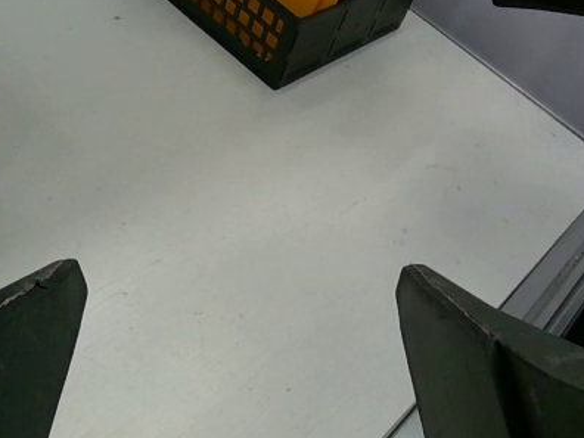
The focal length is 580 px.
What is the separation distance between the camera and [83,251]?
43.4 centimetres

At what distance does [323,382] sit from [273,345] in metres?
0.046

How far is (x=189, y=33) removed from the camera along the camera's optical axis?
0.631 meters

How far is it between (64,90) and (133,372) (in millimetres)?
281

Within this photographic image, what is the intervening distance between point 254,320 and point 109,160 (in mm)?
189

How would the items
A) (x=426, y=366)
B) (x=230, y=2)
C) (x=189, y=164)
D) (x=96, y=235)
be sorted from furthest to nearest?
(x=230, y=2)
(x=189, y=164)
(x=96, y=235)
(x=426, y=366)

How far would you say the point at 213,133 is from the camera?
0.551 metres

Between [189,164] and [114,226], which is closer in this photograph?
[114,226]

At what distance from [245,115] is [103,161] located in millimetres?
155

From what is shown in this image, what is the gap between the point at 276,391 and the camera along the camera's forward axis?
0.417m

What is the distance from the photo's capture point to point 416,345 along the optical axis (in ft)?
0.442

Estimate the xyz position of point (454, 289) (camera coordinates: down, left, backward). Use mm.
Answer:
(15, -34, -122)

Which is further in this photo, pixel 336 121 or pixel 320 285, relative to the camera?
pixel 336 121

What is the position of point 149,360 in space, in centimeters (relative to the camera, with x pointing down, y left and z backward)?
(9.9, 10.0, -40.0)

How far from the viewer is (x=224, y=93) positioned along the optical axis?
590 mm

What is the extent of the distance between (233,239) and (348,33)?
305 millimetres

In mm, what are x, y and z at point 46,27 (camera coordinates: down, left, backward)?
(-194, 249, -567)

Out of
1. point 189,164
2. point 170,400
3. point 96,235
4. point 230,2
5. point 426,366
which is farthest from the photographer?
point 230,2

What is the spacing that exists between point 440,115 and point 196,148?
0.997 ft

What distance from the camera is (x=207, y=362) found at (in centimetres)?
41.4

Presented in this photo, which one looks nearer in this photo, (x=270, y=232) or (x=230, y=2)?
(x=270, y=232)

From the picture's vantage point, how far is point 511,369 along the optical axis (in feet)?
0.281

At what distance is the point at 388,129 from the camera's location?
0.636 meters
